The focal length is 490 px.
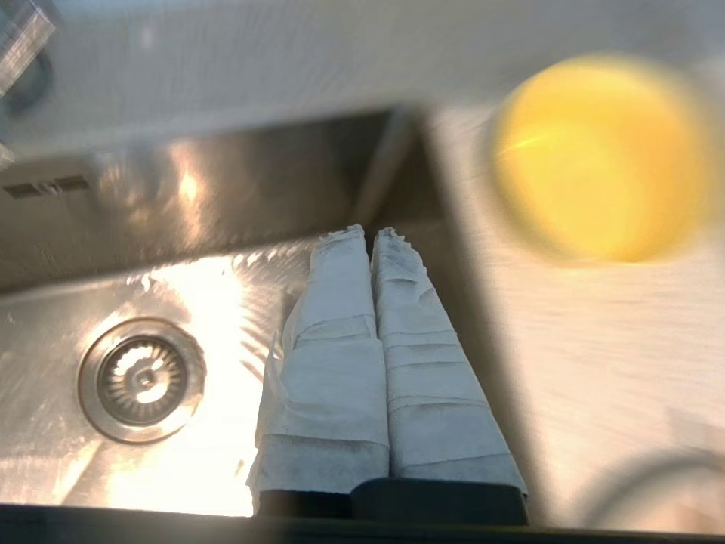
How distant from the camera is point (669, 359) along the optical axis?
0.315 metres

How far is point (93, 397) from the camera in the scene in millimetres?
459

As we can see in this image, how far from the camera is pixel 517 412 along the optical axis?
0.293 m

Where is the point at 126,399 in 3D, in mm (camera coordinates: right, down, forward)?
(-236, 127, 465)

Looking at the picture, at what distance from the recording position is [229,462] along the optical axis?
0.467 meters

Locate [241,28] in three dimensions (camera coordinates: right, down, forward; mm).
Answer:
(-85, -171, 334)

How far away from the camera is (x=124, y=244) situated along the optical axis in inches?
17.01

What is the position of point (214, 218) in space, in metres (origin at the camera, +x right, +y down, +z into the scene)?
(-0.135, -0.049, 0.433)

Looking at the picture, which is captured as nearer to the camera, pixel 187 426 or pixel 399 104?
pixel 399 104

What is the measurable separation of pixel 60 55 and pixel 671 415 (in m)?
0.445

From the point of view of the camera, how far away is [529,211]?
1.016ft

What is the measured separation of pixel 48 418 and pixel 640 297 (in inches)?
20.25

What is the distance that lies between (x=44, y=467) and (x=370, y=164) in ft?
1.359

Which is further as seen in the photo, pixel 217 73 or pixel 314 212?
pixel 314 212

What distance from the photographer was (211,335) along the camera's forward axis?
499mm

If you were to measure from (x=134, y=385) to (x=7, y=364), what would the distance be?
125mm

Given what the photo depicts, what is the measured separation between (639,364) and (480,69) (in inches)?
8.84

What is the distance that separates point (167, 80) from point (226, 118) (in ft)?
0.158

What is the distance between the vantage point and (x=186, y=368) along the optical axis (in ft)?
1.590

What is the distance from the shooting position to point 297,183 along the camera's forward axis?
0.409 m

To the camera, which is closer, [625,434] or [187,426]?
[625,434]
